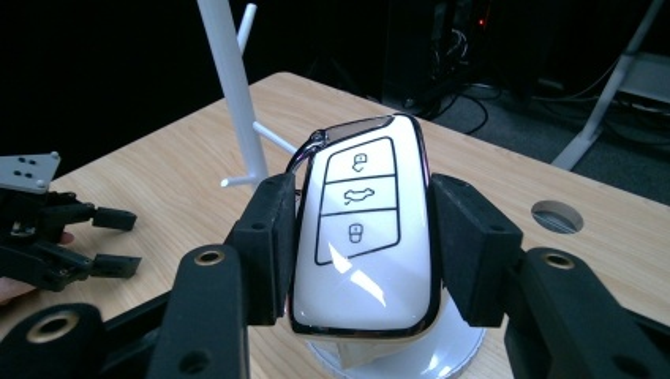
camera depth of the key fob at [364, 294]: 8.9 cm
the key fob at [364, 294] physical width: 3.9 cm
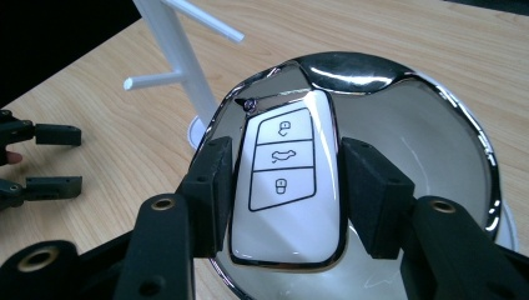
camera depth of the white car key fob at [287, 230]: 9.0 cm
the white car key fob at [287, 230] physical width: 3.7 cm
